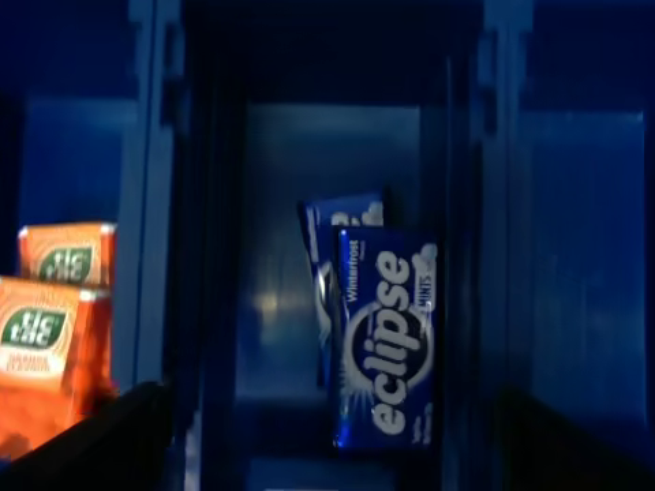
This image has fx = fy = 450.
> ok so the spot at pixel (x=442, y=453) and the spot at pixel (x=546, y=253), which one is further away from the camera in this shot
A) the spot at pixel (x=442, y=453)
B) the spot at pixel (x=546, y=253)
B) the spot at pixel (x=546, y=253)
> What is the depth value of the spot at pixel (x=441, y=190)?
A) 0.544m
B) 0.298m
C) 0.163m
C) 0.163m
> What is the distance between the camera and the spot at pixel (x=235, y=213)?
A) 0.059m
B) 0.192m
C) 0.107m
B) 0.192m
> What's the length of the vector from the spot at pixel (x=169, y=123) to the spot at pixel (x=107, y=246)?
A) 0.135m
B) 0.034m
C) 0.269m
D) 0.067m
D) 0.067m
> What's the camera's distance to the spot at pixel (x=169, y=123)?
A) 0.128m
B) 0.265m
A) 0.128m
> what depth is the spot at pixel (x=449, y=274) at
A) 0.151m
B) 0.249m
A) 0.151m
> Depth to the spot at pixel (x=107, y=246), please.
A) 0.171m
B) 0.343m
A) 0.171m
